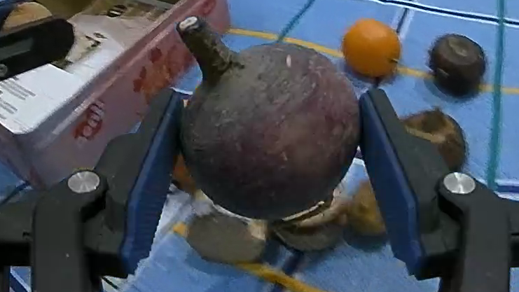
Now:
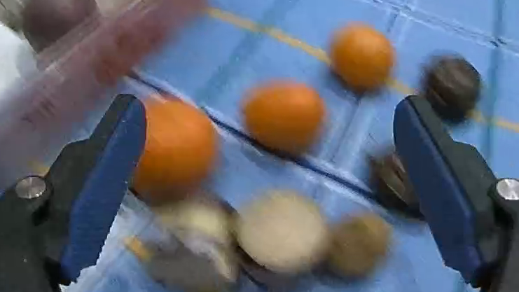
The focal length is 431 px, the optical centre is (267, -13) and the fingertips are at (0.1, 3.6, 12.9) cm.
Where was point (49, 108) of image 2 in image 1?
[96, 121]
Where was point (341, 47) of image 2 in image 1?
[351, 44]
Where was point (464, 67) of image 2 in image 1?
[466, 43]
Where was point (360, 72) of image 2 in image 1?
[371, 63]
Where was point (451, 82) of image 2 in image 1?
[455, 58]
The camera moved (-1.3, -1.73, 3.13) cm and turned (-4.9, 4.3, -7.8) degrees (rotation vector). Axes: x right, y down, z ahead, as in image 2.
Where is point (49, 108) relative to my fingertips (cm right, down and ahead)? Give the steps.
Same point in image 1: (96, 121)
Lens distortion: too large to triangulate
Depth by eye ≈ 18.2 cm
Right of the camera ≈ -10.5 cm
Down from the camera ≈ 5.8 cm
From the fingertips = (right, down, depth) - fingertips = (-10.5, 5.8, 18.2) - (0.1, 3.6, 12.9) = (-10.6, 2.2, 5.3) cm
Would closing now pinch that exact spot? no
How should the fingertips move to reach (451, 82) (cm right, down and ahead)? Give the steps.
Same point in image 1: (455, 58)
Lens distortion: large, but it has little effect on this depth
With the camera's turn undone = (455, 58) rotated by (4.9, -4.3, 7.8) degrees = (407, 41)
Parallax in x = 407 - 451 = -44 px
Pixels from centre = 407 - 267 = 140 px
Depth = (focal length · move right - pixels from centre · move ahead) / parallax = (431 · (-1.3) - 140 · 3.13) / (-44) = (-560.3 - 438.2) / (-44) = -998.5 / (-44) = 22.7 cm
Right of the camera ≈ 10.6 cm
Down from the camera ≈ 5.5 cm
From the fingertips = (right, down, depth) - fingertips = (10.6, 5.5, 22.7) - (0.1, 3.6, 12.9) = (10.5, 1.9, 9.8) cm
Would closing now pinch that exact spot? no
